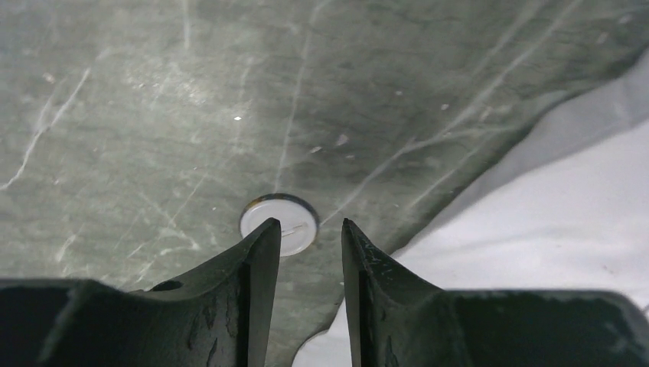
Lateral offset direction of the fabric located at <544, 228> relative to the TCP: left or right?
right
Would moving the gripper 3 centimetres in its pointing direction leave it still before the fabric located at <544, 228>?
No.
